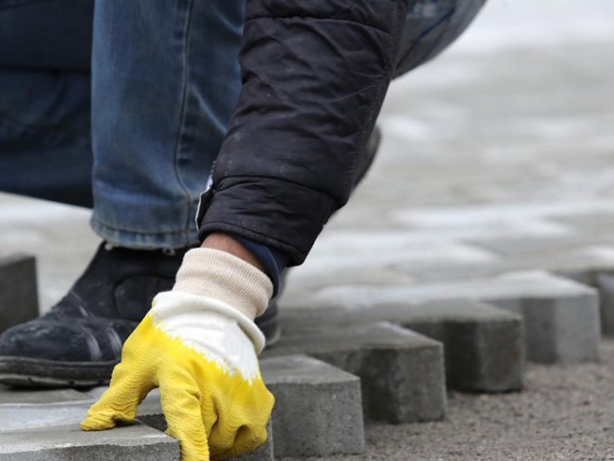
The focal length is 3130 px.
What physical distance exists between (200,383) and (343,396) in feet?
2.37

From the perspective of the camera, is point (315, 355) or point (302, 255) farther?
point (315, 355)

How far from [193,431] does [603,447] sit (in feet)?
2.72

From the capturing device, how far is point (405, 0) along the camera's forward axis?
13.0ft

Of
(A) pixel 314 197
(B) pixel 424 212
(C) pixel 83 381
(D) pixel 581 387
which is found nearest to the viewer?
(A) pixel 314 197

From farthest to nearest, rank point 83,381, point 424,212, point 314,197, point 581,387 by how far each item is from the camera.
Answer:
point 424,212, point 581,387, point 83,381, point 314,197

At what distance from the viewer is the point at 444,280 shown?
5923 mm

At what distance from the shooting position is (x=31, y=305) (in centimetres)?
539

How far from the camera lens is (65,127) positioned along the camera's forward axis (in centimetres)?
523

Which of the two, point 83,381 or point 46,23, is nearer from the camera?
point 83,381

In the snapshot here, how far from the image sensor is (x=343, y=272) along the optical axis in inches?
247

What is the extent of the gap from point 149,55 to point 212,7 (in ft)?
0.40

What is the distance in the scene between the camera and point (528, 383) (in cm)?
523

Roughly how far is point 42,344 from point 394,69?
67cm

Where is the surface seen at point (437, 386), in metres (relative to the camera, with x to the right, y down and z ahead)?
(0.20, 0.24, 4.75)

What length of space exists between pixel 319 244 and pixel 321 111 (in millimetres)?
3391

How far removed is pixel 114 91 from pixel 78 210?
402 cm

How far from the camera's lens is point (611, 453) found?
420 centimetres

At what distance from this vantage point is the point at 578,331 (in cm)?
553

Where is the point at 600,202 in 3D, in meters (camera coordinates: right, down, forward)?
(0.72, -0.07, 7.69)

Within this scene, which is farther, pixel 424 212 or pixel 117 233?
pixel 424 212

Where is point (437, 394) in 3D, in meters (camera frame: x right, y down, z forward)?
(0.20, 0.25, 4.75)

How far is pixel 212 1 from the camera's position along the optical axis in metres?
4.31
